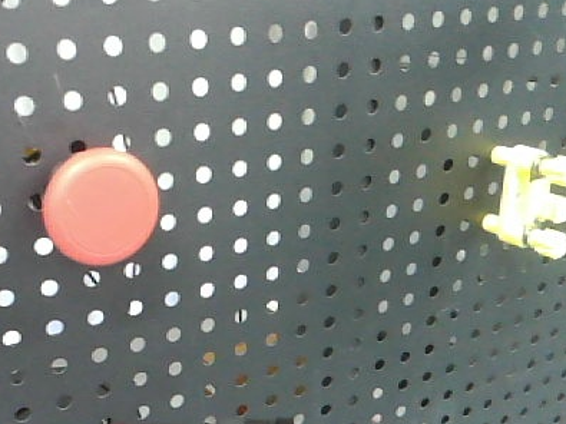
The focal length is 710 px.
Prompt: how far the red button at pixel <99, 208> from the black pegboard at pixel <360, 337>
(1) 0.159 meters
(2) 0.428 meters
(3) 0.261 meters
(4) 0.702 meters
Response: 1

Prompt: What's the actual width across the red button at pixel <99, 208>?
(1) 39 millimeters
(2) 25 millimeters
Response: 1

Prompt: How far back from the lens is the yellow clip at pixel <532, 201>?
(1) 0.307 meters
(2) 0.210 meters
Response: 1

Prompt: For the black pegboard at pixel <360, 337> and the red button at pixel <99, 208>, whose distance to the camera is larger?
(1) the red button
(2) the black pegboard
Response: 2

